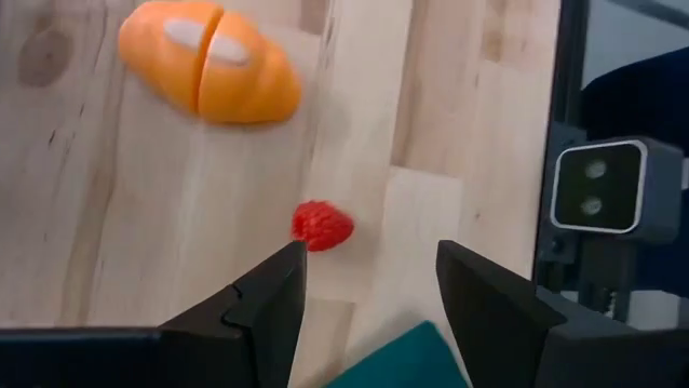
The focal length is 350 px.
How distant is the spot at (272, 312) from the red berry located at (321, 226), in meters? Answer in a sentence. The distance of the red berry located at (321, 226) from the spot at (272, 312) is about 0.082 meters.
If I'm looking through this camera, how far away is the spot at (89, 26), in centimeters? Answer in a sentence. From where the picture was taken, the spot at (89, 26) is about 14.9 centimeters away.
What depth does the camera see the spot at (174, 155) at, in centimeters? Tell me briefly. The spot at (174, 155) sits 15.4 centimeters from the camera.
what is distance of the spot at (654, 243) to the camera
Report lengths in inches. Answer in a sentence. The range from the camera to the spot at (654, 243) is 5.9 inches.
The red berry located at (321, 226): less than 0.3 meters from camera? yes
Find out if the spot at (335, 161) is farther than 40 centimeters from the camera no
